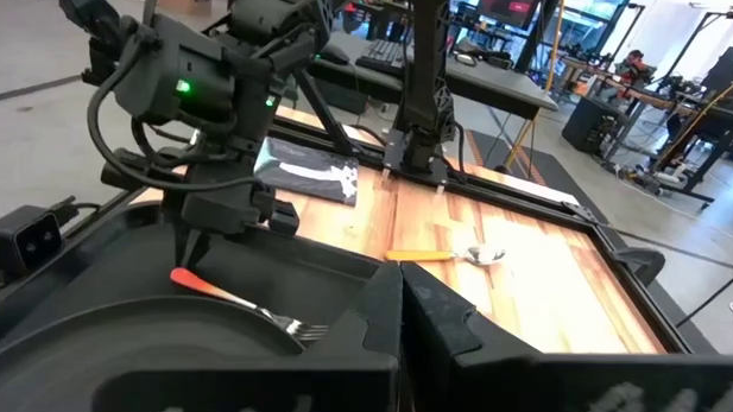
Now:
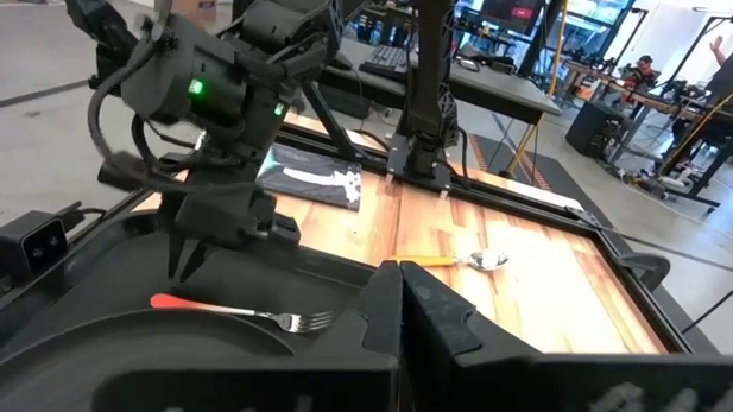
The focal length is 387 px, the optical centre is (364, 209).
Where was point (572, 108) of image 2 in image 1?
[568, 104]
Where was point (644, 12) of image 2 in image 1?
[641, 7]
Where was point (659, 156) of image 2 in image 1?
[655, 152]
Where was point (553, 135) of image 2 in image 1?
[549, 131]
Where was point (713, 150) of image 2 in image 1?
[708, 145]
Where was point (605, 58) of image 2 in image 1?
[601, 54]
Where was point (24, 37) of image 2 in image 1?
[16, 30]
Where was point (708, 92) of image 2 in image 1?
[704, 87]
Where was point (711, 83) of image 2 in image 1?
[706, 79]
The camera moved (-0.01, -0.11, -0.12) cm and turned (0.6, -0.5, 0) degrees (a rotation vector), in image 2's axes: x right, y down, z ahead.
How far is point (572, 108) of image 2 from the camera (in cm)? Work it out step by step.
Match in image 1: (568, 104)
Lens distortion: small
Corrected for the turn = (568, 104) rotated by (-0.6, 0.5, 0) degrees = (572, 108)
Disparity in x = 572 - 572 = 0 px, too small to triangulate
Depth: about 528.0 cm
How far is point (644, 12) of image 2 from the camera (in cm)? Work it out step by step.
Match in image 1: (641, 7)
Lens distortion: small
Corrected for the turn = (641, 7) rotated by (-0.6, 0.5, 0) degrees = (645, 11)
Disparity in x = 645 - 644 = 1 px, too small to triangulate
Depth: about 446.2 cm
